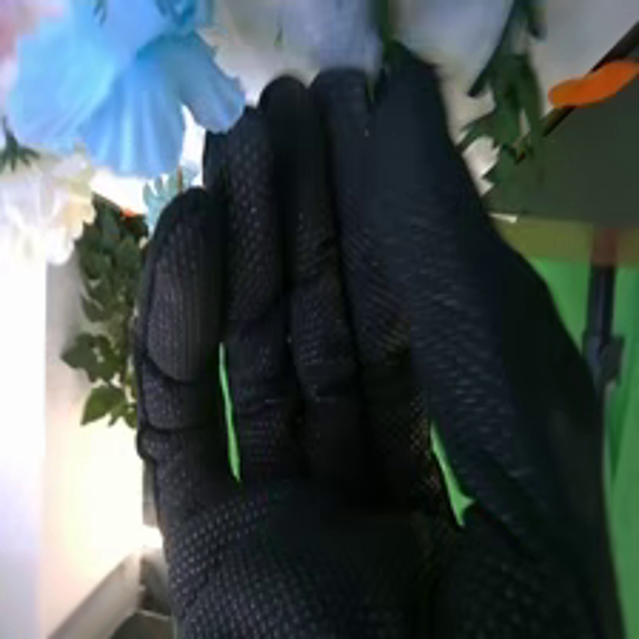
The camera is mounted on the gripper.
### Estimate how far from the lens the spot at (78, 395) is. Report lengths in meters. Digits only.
2.545

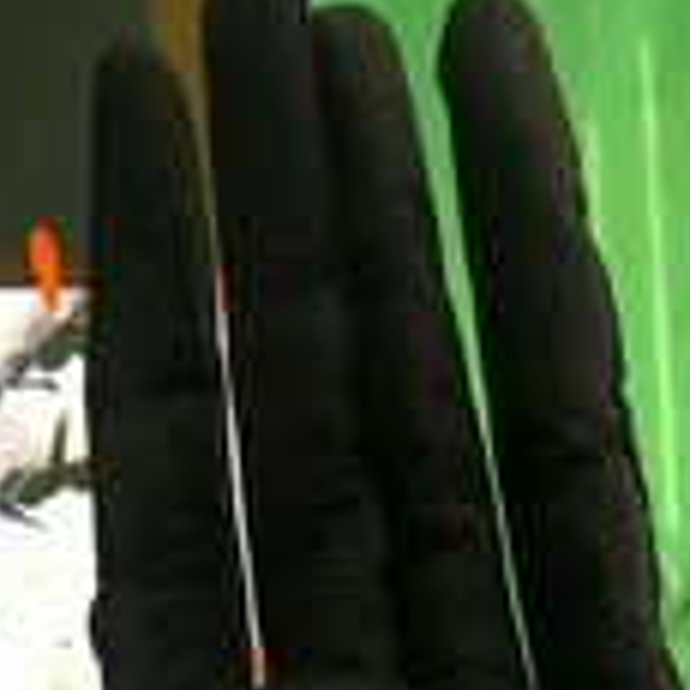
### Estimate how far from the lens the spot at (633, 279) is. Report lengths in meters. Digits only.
1.308

